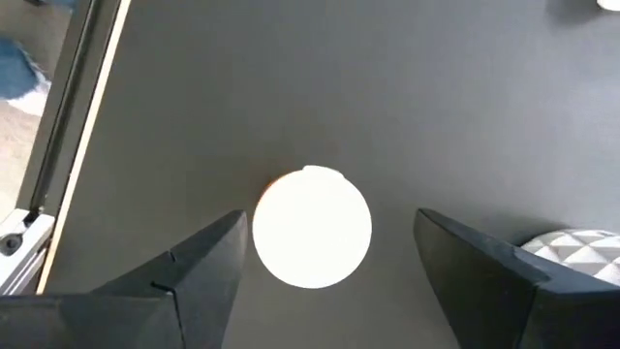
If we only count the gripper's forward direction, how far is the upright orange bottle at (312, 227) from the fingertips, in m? About 0.005 meters.
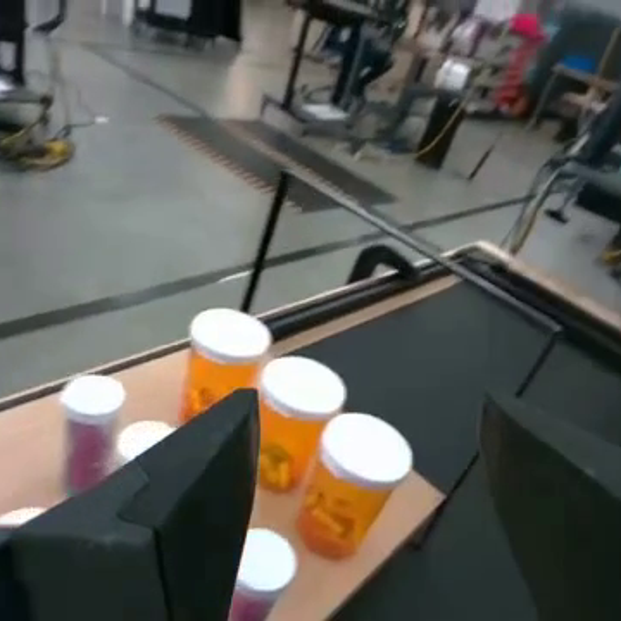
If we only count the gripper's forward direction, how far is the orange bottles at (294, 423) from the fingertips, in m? About 0.150 meters.
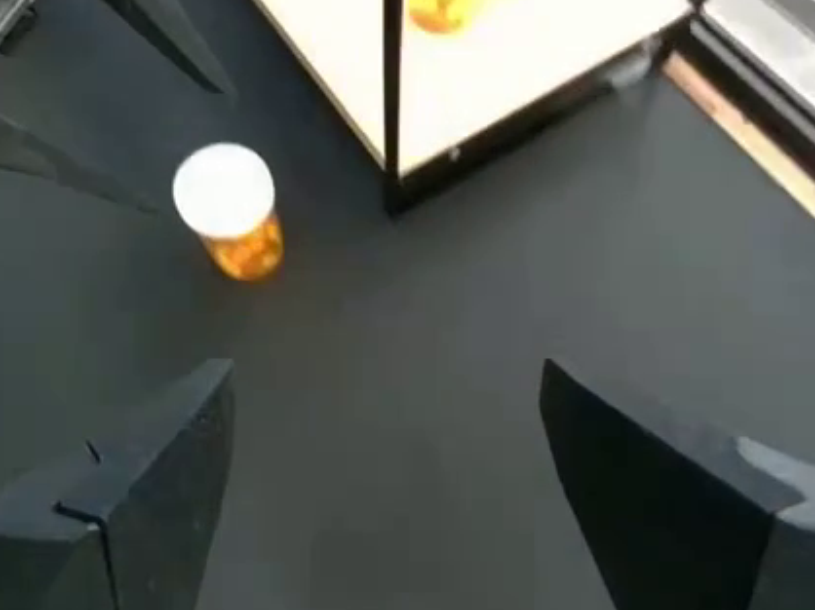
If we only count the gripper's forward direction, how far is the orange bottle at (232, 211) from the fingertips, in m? About 0.186 meters.
